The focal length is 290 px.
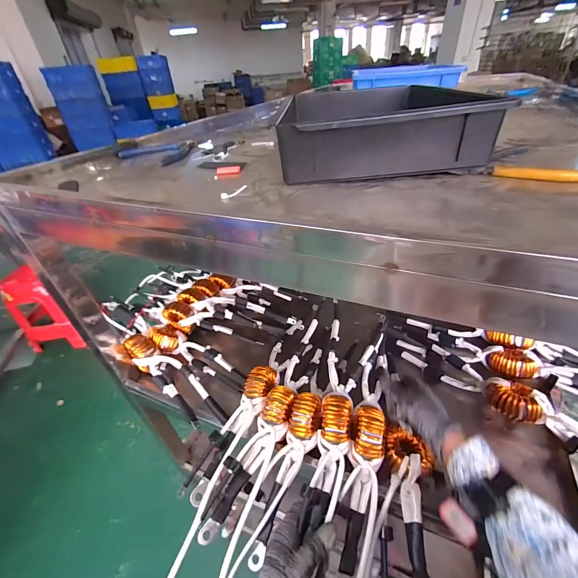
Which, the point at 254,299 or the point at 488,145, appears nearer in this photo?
the point at 488,145

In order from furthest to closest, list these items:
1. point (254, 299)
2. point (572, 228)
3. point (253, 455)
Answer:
1. point (254, 299)
2. point (253, 455)
3. point (572, 228)

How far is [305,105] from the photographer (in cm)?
58.0

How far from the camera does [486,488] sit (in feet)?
1.047

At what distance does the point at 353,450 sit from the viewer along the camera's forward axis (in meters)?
0.406

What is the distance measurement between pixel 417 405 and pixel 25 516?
63.75 inches

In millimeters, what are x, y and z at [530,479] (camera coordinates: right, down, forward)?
(358, 283, 433)

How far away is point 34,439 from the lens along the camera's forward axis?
4.669ft

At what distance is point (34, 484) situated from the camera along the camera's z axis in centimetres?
124.9

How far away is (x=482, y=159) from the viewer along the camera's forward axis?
1.005 ft

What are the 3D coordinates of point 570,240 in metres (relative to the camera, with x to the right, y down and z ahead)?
(0.197, -0.034, 0.205)

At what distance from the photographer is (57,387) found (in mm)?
1667

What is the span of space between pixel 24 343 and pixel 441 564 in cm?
231.2

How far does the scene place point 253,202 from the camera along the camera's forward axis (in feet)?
0.991

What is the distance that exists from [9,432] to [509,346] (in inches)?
82.39

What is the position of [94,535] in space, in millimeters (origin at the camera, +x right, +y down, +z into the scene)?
(-760, 963, 1140)

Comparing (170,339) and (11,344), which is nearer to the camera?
(170,339)

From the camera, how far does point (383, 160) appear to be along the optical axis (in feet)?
1.037

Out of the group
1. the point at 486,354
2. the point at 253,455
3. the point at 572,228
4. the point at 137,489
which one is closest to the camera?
the point at 572,228

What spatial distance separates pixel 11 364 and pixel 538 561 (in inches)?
94.76

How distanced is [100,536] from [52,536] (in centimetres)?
17.7

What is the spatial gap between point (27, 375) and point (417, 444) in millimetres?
2123

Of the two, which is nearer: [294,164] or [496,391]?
[294,164]
